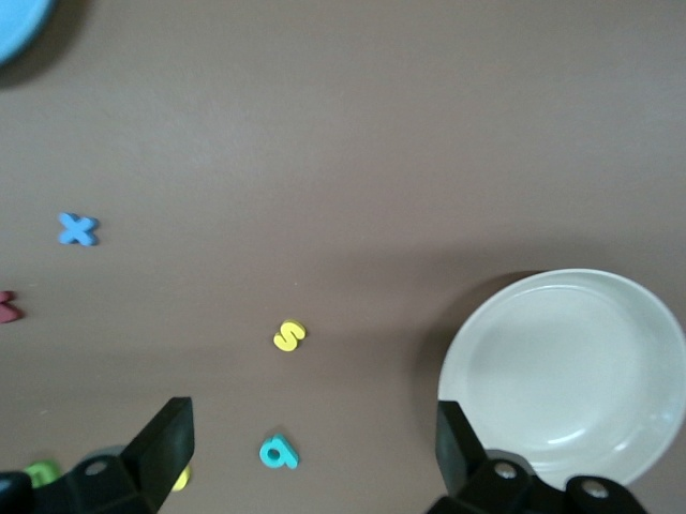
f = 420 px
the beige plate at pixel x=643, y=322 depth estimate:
32 centimeters
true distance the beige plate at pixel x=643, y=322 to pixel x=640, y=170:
12 centimeters
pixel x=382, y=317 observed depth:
34 centimeters
